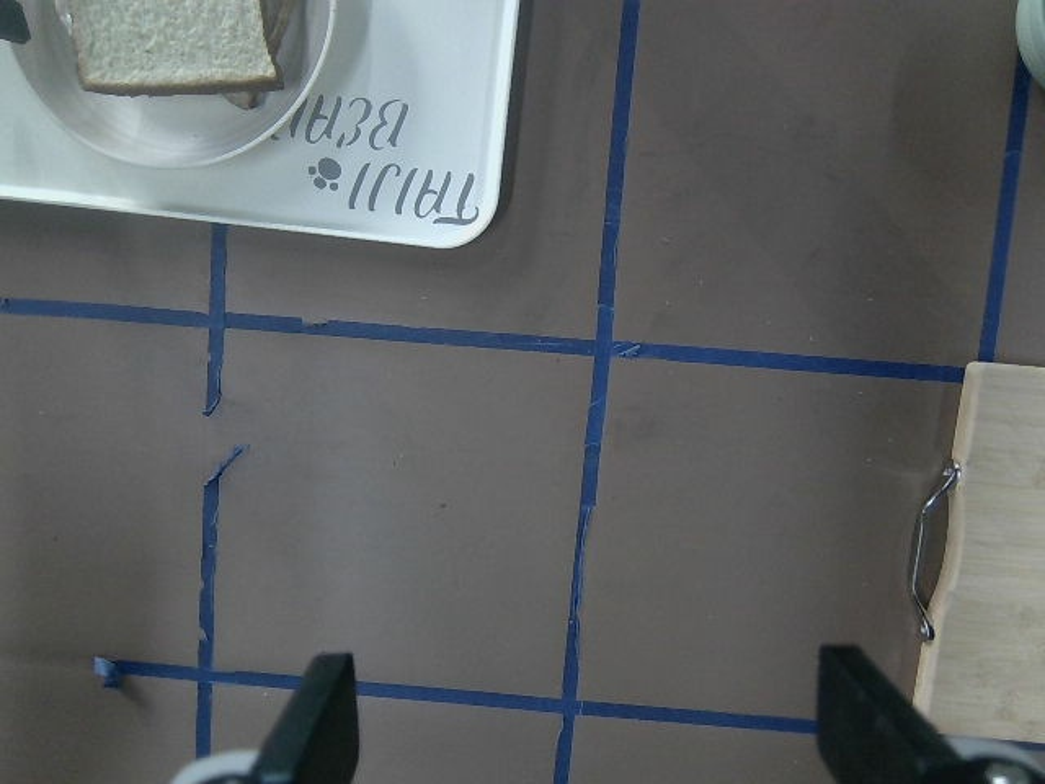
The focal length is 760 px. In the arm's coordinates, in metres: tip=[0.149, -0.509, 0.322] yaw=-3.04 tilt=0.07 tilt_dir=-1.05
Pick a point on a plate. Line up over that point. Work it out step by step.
Plate: at (175, 131)
Where the gripper would land: (560, 456)
Gap right in the image ≈ -0.233 m
Gap up in the image ≈ 0.208 m
Image right, in the arm's axes = (cos(yaw), sin(yaw)) = (cos(-3.04), sin(-3.04)) = (-0.995, -0.101)
Image up, in the arm's axes = (-sin(yaw), cos(yaw)) = (0.101, -0.995)
Move = gap right * image right + gap up * image up = -0.233 * (-0.995, -0.101) + 0.208 * (0.101, -0.995) = (0.253, -0.183) m
Goal = tip + move = (0.149, -0.509) + (0.253, -0.183) = (0.402, -0.692) m
Length of the move = sqrt(0.253^2 + (-0.183)^2) = 0.312 m
Lined up before moving (within 0.02 m)? 0.312 >= 0.02, so no
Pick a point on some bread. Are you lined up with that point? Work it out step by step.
Bread: at (139, 48)
Where the gripper would land: (560, 456)
Gap right in the image ≈ -0.232 m
Gap up in the image ≈ 0.243 m
Image right, in the arm's axes = (cos(yaw), sin(yaw)) = (cos(-3.04), sin(-3.04)) = (-0.995, -0.101)
Image up, in the arm's axes = (-sin(yaw), cos(yaw)) = (0.101, -0.995)
Move = gap right * image right + gap up * image up = -0.232 * (-0.995, -0.101) + 0.243 * (0.101, -0.995) = (0.255, -0.218) m
Goal = tip + move = (0.149, -0.509) + (0.255, -0.218) = (0.404, -0.727) m
Length of the move = sqrt(0.255^2 + (-0.218)^2) = 0.335 m
Lined up (within 0.02 m)? 0.335 >= 0.02, so no
